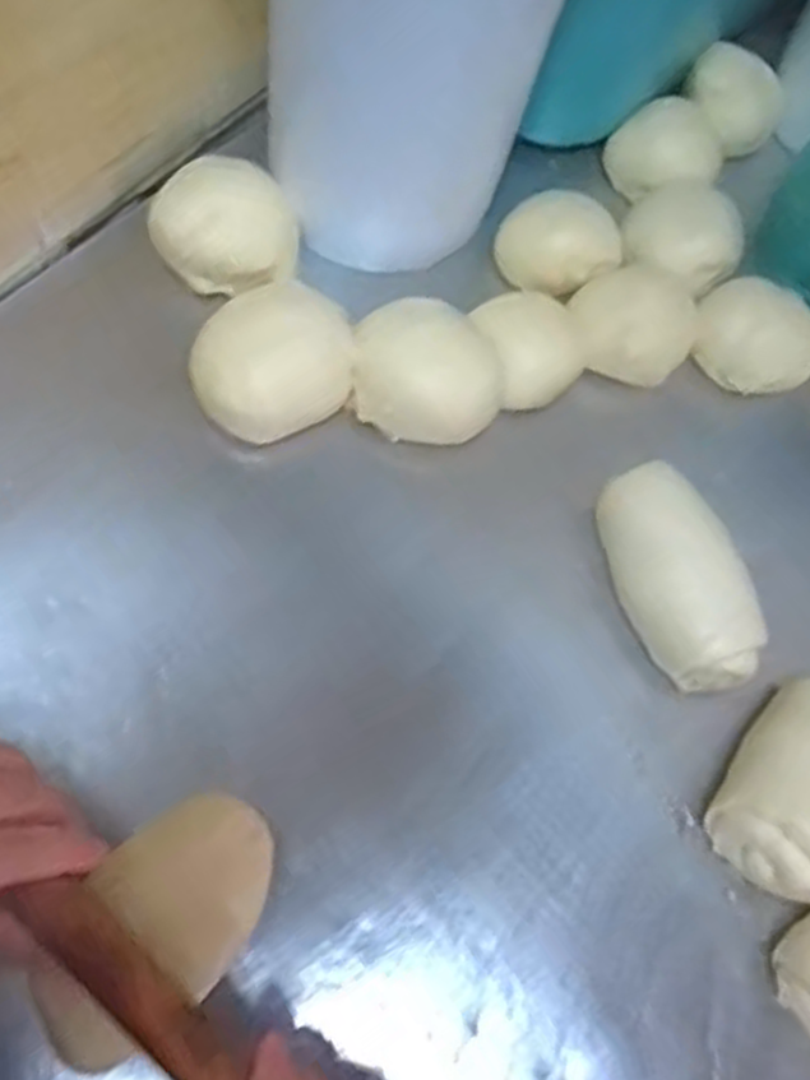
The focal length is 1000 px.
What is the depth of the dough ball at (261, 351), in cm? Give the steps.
Endpoints: (187, 364), (353, 364)
Real size: about 8.2 cm
Apparent size = 353 - 187 = 166 px
Depth = focal length * real size / apparent size = 1000 * 8.2 / 166 = 49.4 cm
